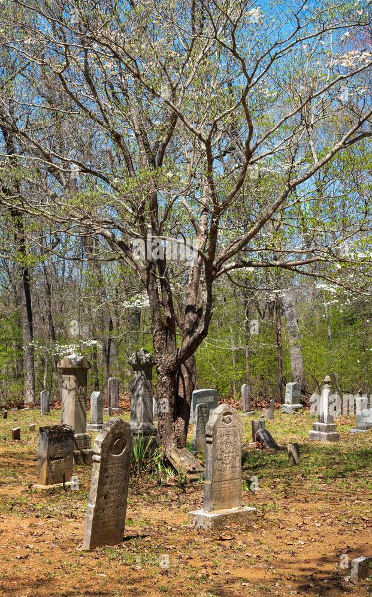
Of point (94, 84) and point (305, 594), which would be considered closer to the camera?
point (305, 594)

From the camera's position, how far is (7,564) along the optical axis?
676cm

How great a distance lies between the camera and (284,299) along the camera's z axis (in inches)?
941

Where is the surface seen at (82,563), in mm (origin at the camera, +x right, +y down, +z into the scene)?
(-1054, 2691, 6861)

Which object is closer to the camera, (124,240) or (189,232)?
(124,240)

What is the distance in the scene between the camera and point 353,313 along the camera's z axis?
26.3 m

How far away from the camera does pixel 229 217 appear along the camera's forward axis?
41.4ft

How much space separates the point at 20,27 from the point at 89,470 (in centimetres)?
802

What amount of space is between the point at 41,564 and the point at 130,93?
8.59 m

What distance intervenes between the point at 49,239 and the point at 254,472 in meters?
17.3

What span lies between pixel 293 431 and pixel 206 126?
31.0ft

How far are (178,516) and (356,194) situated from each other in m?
7.94

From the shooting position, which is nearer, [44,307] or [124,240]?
[124,240]

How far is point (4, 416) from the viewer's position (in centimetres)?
2119

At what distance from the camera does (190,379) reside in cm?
1203

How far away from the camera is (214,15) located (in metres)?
11.1

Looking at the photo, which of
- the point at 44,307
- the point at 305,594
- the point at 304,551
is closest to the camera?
the point at 305,594

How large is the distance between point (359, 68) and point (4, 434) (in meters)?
12.6

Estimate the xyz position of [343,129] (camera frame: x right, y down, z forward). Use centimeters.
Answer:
(458, -491, 1949)

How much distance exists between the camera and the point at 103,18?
1046cm

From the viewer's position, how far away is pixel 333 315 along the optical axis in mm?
27180

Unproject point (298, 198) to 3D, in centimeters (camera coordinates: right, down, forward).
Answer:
(194, -173, 1163)

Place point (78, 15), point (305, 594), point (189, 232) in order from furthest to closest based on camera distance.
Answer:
point (189, 232) > point (78, 15) > point (305, 594)
